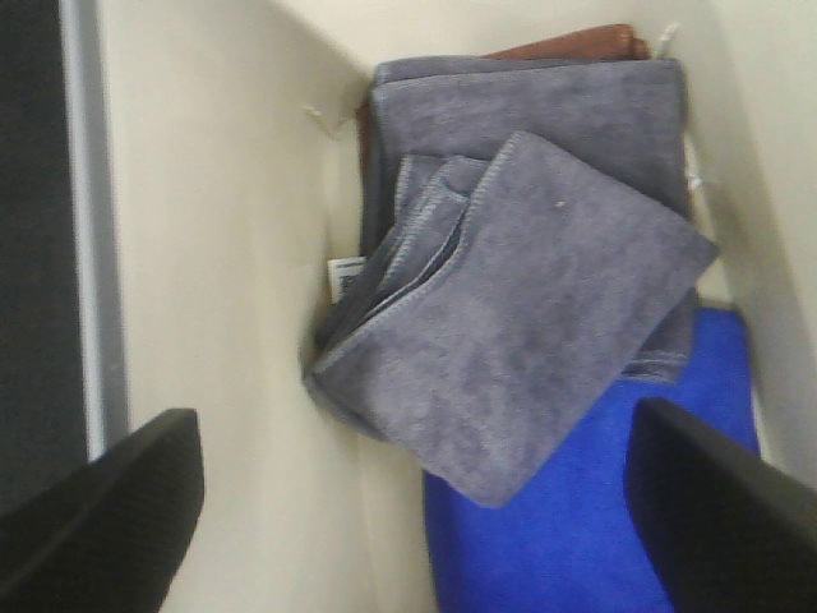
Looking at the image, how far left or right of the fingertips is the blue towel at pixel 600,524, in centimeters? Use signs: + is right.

9.9

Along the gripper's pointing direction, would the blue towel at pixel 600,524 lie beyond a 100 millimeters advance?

yes

